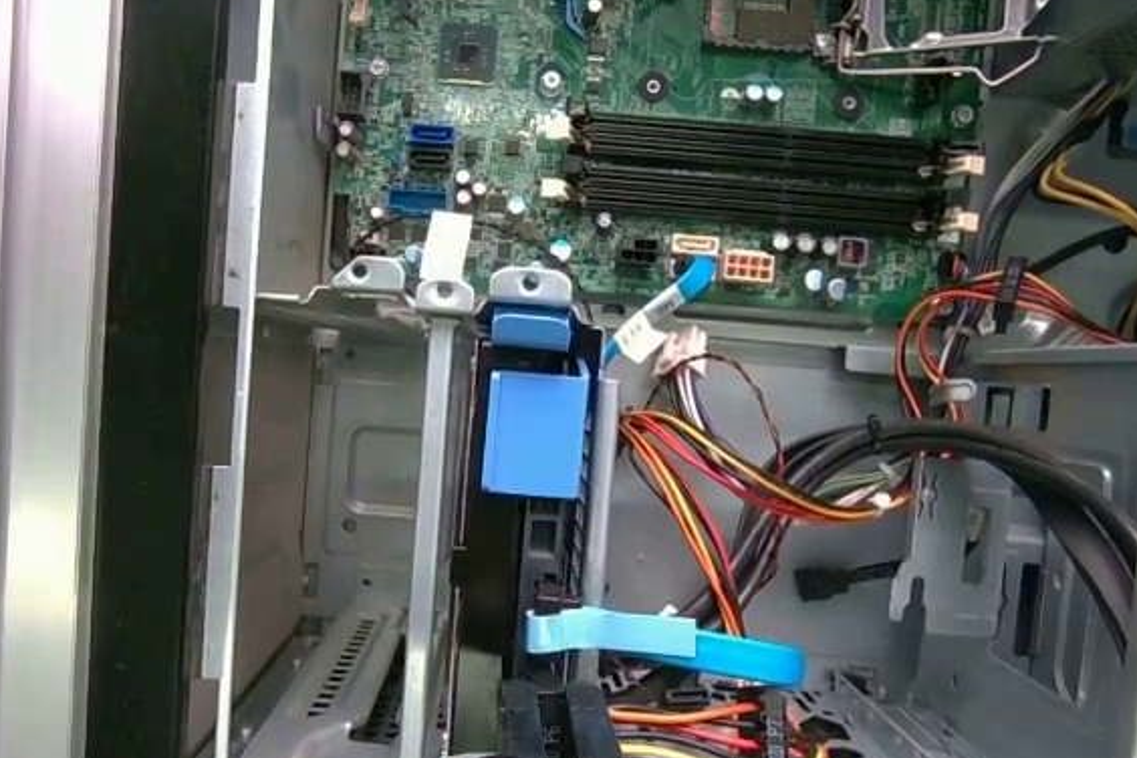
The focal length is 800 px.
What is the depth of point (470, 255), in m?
0.31
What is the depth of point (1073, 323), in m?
0.27
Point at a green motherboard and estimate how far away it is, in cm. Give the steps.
Position in the image: (513, 27)
Endpoints: (340, 83), (975, 128)
Size in the image = sqrt((975 - 340)**2 + (128 - 83)**2) = 637 px
Physical size ~ 24.2 cm
Distance = focal length * physical size / size in the image = 800 * 24.2 / 637 = 30.4 cm
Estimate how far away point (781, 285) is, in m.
0.31
